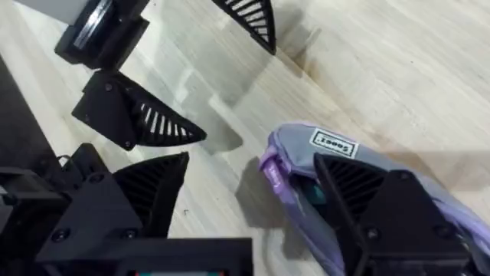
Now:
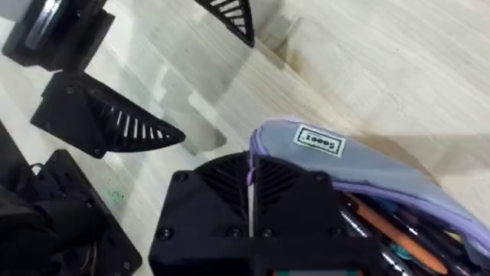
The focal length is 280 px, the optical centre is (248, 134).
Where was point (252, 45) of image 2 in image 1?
[273, 53]
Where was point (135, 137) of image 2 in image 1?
[161, 133]
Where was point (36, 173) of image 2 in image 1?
[62, 164]
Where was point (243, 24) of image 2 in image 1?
[266, 34]
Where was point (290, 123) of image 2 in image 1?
[306, 126]
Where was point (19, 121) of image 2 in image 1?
[50, 115]
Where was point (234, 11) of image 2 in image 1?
[259, 21]
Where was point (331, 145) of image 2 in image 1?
[345, 148]
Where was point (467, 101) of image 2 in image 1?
[479, 115]
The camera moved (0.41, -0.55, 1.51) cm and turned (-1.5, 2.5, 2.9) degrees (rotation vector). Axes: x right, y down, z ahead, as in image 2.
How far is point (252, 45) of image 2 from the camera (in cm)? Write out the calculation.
Same point in image 1: (273, 53)
Lens distortion: small
Corrected for the turn = (273, 53) rotated by (1.5, -2.5, -2.9) degrees = (257, 44)
Parallax in x = 257 − 252 = 5 px, too small to triangulate
Depth by eye ≈ 22.5 cm
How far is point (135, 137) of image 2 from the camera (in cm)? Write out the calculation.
Same point in image 1: (161, 133)
Lens distortion: small
Corrected for the turn = (161, 133) rotated by (1.5, -2.5, -2.9) degrees = (147, 130)
Parallax in x = 147 − 135 = 12 px
Pixels from centre = 147 − 248 = -101 px
Depth = (focal length × move right − pixels from centre × move ahead) ÷ parallax = (280 × 0.41 − (-101) × 1.51) ÷ 12 = (114.8 − (-152.51)) ÷ 12 = 267.31 ÷ 12 = 22.3 cm
